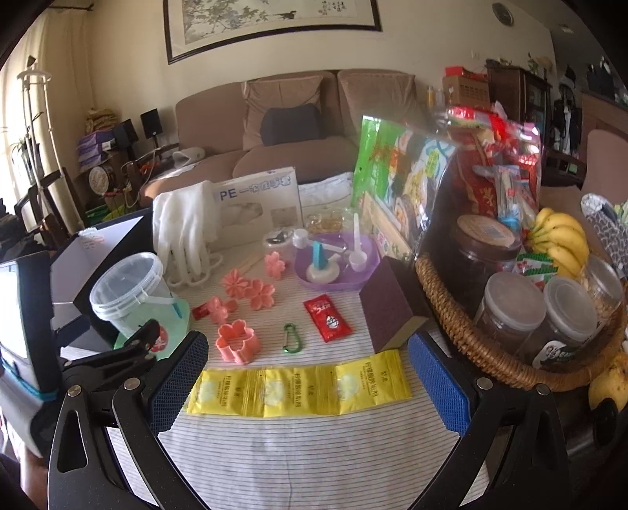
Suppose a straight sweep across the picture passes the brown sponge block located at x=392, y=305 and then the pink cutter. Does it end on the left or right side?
left
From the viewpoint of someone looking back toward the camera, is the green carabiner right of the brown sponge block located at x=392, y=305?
yes
